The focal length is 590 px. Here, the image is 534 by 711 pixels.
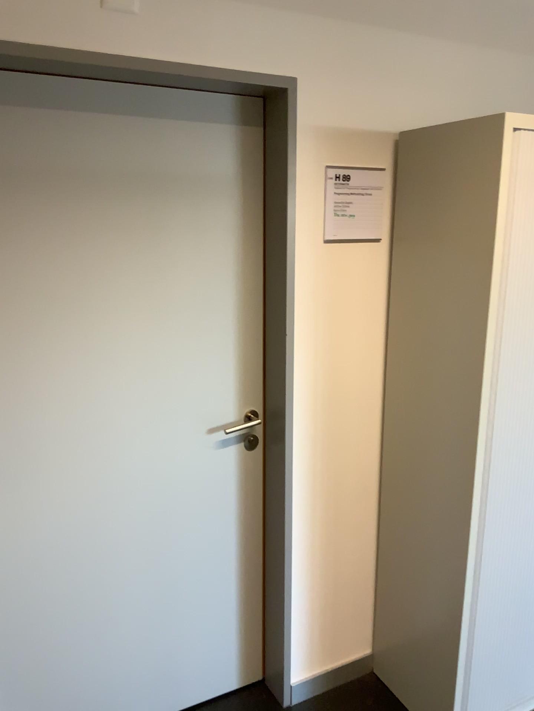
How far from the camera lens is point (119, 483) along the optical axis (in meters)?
1.76

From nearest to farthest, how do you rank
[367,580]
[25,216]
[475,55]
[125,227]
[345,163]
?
[25,216], [125,227], [345,163], [475,55], [367,580]

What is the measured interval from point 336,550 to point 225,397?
669mm

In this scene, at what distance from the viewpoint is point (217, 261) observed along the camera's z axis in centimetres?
177

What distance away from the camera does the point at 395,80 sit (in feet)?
5.83

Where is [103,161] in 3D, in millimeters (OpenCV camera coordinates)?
(-428, -491, 1555)

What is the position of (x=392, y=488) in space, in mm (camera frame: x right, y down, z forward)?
(419, 469, 1965)

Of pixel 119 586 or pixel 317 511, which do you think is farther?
pixel 317 511

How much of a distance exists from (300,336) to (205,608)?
98 cm

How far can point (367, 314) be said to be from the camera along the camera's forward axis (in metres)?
1.89

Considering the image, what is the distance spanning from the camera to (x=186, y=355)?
1775 millimetres

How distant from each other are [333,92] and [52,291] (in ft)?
3.17

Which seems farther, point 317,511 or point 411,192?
point 317,511

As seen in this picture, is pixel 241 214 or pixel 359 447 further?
pixel 359 447

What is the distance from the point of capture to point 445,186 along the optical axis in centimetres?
163

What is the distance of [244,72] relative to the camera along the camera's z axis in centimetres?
154

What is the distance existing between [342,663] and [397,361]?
3.75 ft

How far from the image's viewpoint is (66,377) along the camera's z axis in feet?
5.33

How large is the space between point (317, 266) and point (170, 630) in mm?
1272

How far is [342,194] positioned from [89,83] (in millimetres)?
758

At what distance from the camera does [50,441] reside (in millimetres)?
1636

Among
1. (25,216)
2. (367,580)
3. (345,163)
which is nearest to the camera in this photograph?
(25,216)

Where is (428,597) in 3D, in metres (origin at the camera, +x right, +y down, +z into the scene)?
(0.51, 0.79, 1.87)
